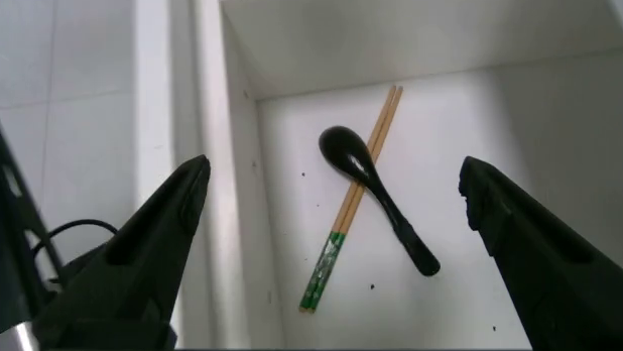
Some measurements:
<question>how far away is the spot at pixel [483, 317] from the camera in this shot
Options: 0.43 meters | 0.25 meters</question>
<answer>0.25 meters</answer>
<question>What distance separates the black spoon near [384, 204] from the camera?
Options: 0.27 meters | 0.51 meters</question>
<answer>0.27 meters</answer>
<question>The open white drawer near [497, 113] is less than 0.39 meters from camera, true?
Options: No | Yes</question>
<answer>Yes</answer>
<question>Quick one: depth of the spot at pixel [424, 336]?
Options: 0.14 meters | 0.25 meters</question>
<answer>0.25 meters</answer>
